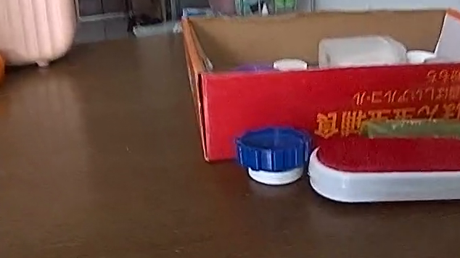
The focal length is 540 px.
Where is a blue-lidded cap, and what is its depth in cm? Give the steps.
Pixel: (273, 153)
Opposite edges: (236, 156), (308, 156)
Apparent span = 308 − 236 = 72 px
Actual span ≈ 5.1 cm
Depth = focal length × actual span ÷ apparent span = 540 × 5.1 ÷ 72 = 38.2 cm
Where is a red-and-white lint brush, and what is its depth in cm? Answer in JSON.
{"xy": [403, 169], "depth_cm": 34.0}
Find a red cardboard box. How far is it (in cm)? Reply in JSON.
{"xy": [359, 104], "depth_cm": 40.9}
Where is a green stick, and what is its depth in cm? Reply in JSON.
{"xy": [417, 130], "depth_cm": 39.3}
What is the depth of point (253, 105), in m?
0.402
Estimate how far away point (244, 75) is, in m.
0.392
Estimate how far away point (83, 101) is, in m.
0.567
